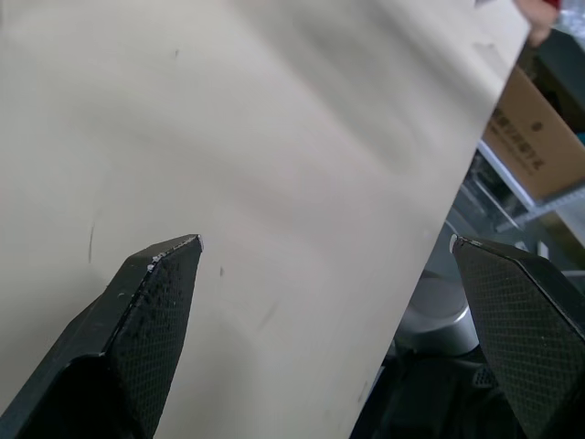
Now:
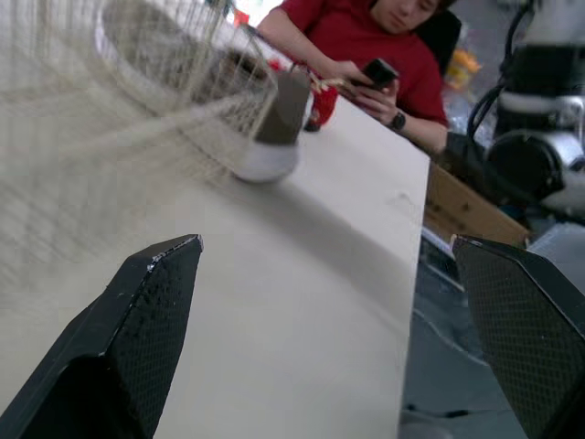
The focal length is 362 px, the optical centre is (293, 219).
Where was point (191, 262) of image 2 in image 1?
on the gripper
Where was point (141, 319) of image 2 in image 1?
on the gripper
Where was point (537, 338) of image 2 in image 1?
on the gripper
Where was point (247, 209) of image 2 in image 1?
out of view
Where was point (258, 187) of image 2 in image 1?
out of view
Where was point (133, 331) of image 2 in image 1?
on the gripper
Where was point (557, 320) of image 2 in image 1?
on the gripper
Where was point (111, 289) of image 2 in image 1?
on the gripper
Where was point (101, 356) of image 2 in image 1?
on the gripper
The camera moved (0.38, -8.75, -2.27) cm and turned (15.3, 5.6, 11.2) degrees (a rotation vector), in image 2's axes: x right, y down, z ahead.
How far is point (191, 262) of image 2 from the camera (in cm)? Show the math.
In image 1: it moves with the camera, so can't triangulate
Depth ≈ 9.4 cm
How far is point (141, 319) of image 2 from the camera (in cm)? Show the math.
In image 1: it moves with the camera, so can't triangulate
Depth ≈ 6.5 cm
